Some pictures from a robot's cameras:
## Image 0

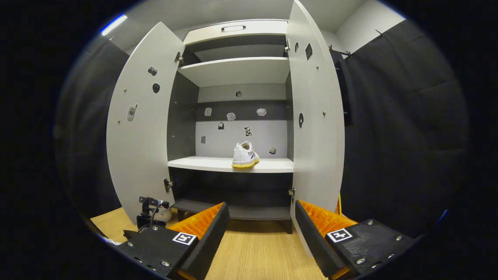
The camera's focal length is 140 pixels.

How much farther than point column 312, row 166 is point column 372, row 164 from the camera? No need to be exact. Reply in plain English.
The camera's distance to point column 372, row 164 is greater than its distance to point column 312, row 166 by 385 millimetres.
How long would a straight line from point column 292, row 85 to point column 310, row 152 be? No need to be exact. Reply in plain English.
Point column 310, row 152 lies at a distance from point column 292, row 85 of about 283 millimetres.
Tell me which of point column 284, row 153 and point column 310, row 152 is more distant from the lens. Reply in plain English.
Between point column 284, row 153 and point column 310, row 152, the object deeper in the scene is point column 284, row 153.
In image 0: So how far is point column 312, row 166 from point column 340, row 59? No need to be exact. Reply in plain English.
The estimated distance from point column 340, row 59 to point column 312, row 166 is 1239 millimetres.
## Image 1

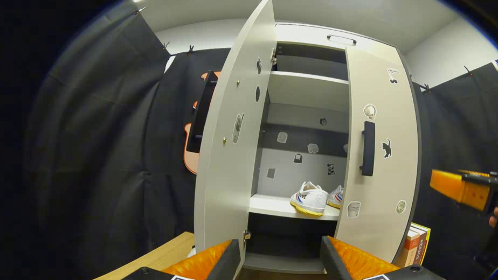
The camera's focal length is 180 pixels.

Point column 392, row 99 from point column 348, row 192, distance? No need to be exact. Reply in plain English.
Point column 392, row 99 and point column 348, row 192 are 336 millimetres apart.
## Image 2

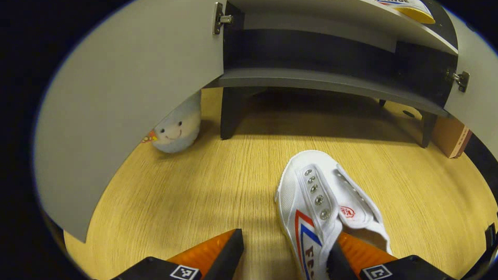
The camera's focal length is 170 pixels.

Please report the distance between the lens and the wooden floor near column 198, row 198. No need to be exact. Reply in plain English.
The wooden floor near column 198, row 198 is at a depth of 209 millimetres.
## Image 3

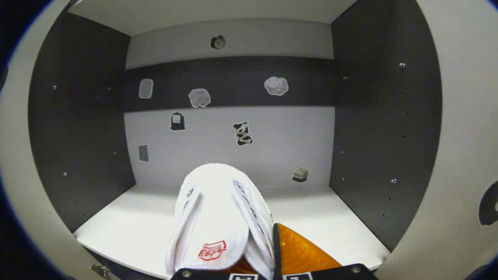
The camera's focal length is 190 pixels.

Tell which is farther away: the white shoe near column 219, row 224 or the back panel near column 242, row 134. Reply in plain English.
Comparing the white shoe near column 219, row 224 with the back panel near column 242, row 134, the object at greater depth is the back panel.
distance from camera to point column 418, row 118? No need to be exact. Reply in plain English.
Point column 418, row 118 is at a depth of 137 millimetres.
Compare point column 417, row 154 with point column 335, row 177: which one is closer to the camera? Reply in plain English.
Measured from the camera, the closer of point column 417, row 154 and point column 335, row 177 is point column 417, row 154.
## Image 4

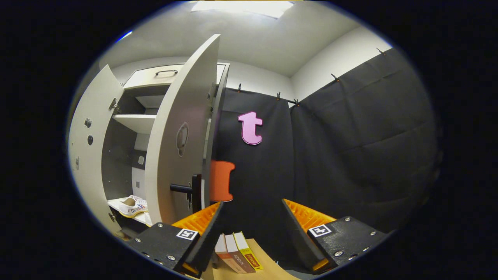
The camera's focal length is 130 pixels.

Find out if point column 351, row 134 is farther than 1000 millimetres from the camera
no
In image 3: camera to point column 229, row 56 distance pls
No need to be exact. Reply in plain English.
The distance from the camera to point column 229, row 56 is 367 millimetres.
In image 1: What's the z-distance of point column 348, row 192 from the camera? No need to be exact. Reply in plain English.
Point column 348, row 192 appears at a camera distance of 350 millimetres.
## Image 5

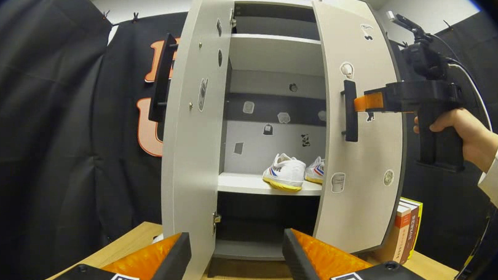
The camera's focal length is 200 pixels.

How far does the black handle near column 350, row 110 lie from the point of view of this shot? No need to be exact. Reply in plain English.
The black handle near column 350, row 110 sits 385 millimetres from the camera.
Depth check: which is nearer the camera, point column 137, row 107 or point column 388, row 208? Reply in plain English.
Of point column 137, row 107 and point column 388, row 208, nearest the camera position is point column 388, row 208.
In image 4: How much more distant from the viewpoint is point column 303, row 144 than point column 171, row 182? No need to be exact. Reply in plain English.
The front-to-back separation from point column 171, row 182 back to point column 303, row 144 is 784 millimetres.
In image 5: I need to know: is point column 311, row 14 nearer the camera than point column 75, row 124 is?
yes
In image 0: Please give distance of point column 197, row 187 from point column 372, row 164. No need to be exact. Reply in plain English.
The distance from point column 197, row 187 to point column 372, row 164 is 1126 millimetres.
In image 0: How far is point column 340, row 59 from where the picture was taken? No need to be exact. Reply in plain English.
The estimated depth of point column 340, row 59 from the camera is 831 millimetres.
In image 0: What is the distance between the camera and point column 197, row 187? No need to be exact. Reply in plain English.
The image puts point column 197, row 187 at a depth of 744 millimetres.
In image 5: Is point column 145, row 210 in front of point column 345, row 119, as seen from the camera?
no
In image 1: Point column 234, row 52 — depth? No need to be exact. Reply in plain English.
Point column 234, row 52 is at a depth of 228 millimetres.
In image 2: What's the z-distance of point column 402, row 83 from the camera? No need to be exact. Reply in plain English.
The distance from the camera to point column 402, row 83 comes out to 276 millimetres.
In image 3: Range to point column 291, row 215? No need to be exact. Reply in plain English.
As far as I can tell, point column 291, row 215 is 326 millimetres from the camera.
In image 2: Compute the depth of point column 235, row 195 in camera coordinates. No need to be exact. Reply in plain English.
The depth of point column 235, row 195 is 210 millimetres.
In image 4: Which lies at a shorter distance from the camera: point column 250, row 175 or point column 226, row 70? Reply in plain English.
When point column 250, row 175 and point column 226, row 70 are compared by distance to the camera, the closer is point column 226, row 70.
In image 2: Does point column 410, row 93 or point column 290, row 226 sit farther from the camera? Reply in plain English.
Of the two, point column 410, row 93 and point column 290, row 226, the farther is point column 410, row 93.
